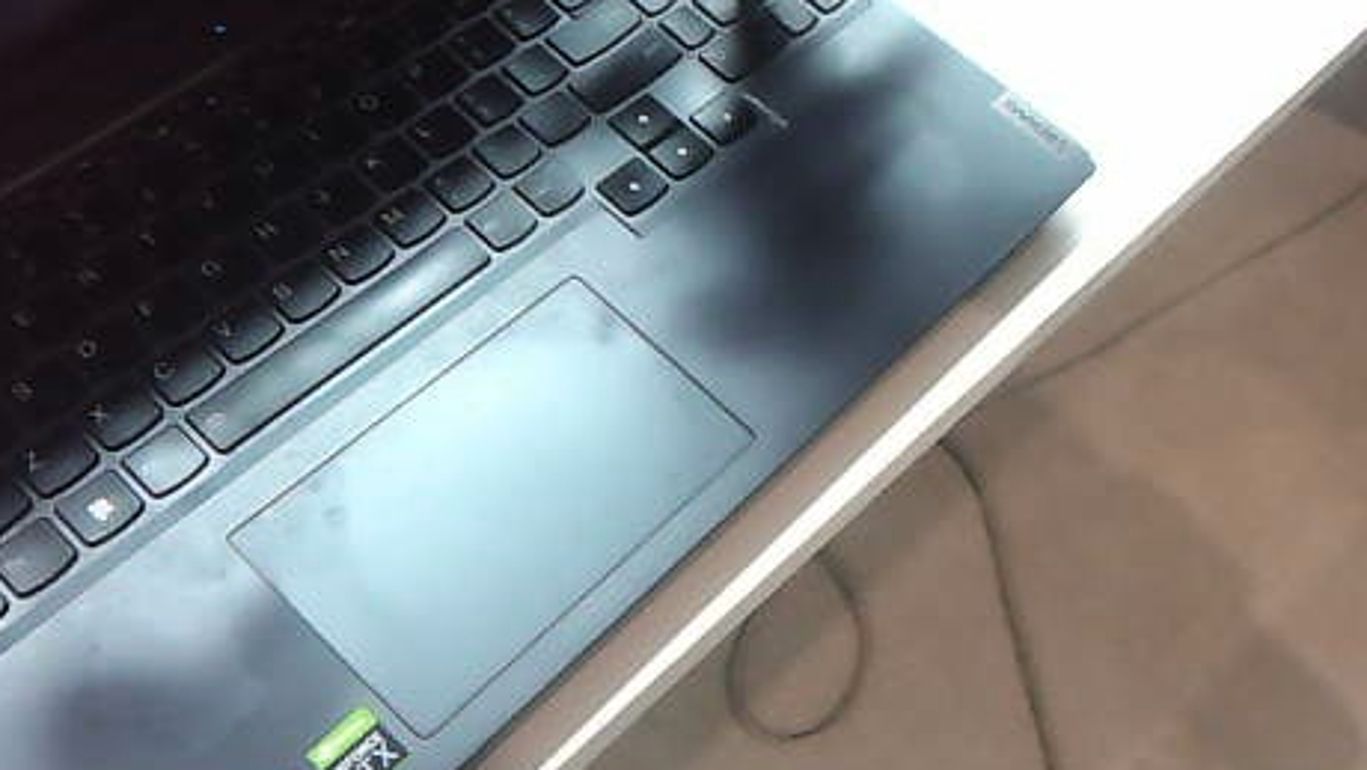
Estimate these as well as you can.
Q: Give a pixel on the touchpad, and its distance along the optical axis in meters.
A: (x=485, y=492), 0.37 metres
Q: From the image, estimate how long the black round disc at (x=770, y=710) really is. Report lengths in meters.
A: I can't find the black round disc in this picture.
